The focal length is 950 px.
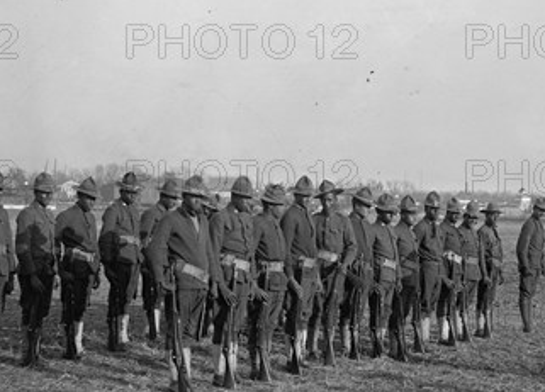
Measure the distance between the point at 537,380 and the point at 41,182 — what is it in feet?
23.1

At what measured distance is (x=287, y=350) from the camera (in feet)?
46.7

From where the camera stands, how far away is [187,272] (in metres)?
10.5

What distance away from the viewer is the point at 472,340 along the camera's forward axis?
53.3 feet

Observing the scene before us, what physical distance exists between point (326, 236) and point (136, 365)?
310 centimetres

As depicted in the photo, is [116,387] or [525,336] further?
[525,336]

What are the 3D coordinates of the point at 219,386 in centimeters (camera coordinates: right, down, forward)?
(-62, 223, 1104)

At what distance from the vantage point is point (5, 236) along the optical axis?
11.8m

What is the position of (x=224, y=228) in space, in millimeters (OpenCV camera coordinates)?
(-567, 387, 11315)

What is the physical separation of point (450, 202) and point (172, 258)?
7.24 m

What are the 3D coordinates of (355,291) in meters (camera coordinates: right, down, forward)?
(1.20, 1.38, 13.63)

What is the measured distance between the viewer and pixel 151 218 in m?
14.3

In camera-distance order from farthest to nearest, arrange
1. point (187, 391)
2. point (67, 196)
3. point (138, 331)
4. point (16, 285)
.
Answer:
point (67, 196) > point (16, 285) > point (138, 331) > point (187, 391)

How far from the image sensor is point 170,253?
10576mm

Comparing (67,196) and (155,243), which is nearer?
(155,243)

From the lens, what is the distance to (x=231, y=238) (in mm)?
11346

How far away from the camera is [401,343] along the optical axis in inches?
541

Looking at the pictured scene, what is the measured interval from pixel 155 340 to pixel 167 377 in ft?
9.22

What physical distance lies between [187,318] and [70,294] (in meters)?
2.84

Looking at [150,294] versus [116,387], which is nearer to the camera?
[116,387]

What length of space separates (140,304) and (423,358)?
322 inches

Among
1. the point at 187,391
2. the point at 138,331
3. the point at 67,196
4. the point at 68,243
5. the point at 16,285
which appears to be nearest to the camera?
the point at 187,391

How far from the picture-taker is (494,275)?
57.3ft
